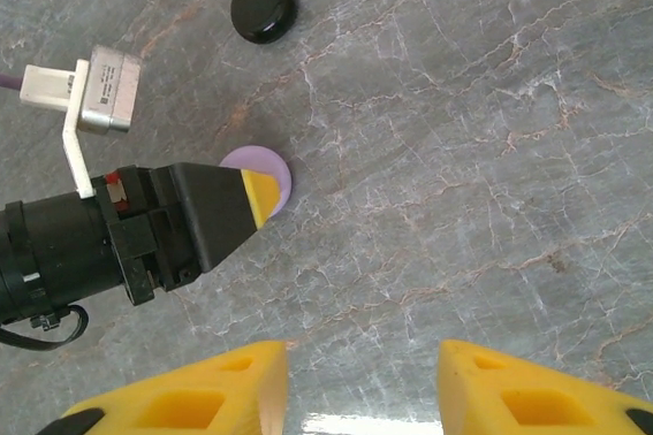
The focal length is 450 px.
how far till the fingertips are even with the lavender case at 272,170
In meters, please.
0.206 meters ahead.
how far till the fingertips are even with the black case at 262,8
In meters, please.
0.261 meters ahead.
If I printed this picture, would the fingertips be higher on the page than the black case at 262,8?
No.
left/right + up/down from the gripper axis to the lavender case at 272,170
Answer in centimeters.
Aligning the claw with the lavender case at 272,170 in the gripper frame takes 5.9 centimeters to the left and 4.6 centimeters down.
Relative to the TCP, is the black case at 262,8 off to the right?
No
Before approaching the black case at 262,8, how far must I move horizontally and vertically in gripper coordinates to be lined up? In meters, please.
To line the gripper up with the black case at 262,8 in its own frame, it should move 0.068 meters to the left and 0.050 meters up.
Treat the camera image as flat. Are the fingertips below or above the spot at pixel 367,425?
The fingertips appear above the spot at pixel 367,425 in the camera image.
